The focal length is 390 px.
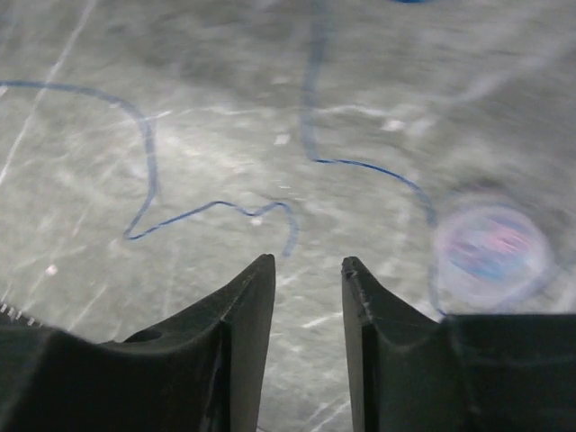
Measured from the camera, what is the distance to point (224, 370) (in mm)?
77

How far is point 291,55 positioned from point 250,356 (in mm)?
201

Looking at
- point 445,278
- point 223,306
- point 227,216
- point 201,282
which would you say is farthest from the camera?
point 201,282

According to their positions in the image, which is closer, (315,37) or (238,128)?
(315,37)

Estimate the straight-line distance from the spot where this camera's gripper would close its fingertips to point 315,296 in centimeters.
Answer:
17.1

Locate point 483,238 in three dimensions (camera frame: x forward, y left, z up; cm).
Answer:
(25.1, -13.2, -1.5)

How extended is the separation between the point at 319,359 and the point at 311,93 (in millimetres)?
220

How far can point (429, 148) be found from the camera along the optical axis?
245 millimetres

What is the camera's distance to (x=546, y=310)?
0.262 m

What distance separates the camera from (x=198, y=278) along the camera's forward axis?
339 mm

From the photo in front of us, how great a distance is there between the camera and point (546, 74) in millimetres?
210

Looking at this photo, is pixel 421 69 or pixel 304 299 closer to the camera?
pixel 421 69

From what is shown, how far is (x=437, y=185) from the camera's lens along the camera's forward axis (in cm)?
25.2

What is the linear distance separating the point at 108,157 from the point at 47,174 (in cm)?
6.6

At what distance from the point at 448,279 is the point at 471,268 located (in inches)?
0.70

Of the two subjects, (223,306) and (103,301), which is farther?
(103,301)

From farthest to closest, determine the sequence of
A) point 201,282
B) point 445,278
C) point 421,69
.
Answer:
point 201,282
point 445,278
point 421,69

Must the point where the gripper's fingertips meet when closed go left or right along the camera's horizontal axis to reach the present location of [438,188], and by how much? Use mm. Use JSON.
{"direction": "right", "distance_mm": 93}

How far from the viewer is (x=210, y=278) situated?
0.335 meters

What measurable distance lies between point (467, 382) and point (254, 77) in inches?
10.06

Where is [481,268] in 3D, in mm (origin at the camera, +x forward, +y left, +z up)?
(260, -134, -37)

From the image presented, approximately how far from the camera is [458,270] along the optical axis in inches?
10.46

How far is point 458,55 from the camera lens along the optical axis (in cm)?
22.1

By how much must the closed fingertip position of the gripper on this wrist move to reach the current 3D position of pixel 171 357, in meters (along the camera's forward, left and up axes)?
(-0.097, 0.023, 0.000)

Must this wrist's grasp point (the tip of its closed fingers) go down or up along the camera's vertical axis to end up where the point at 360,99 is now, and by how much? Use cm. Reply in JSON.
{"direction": "up", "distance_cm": 9.3}

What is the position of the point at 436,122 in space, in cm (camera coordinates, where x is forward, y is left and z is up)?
(23.8, -9.3, 5.9)

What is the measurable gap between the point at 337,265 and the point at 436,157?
10.9cm
